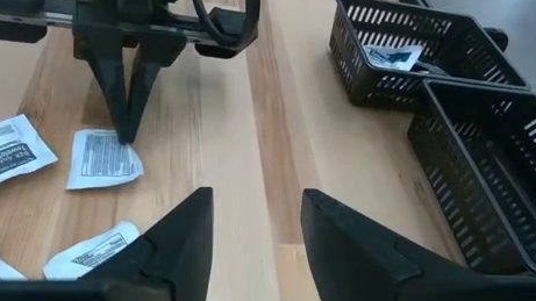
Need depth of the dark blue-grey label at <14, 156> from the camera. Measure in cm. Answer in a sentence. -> I'd estimate 23.7 cm.
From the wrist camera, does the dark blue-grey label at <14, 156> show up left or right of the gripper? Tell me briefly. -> Left, that's it.
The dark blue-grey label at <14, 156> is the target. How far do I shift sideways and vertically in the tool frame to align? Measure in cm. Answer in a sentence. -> It's 14.2 cm left and 3.8 cm down in the gripper's frame.
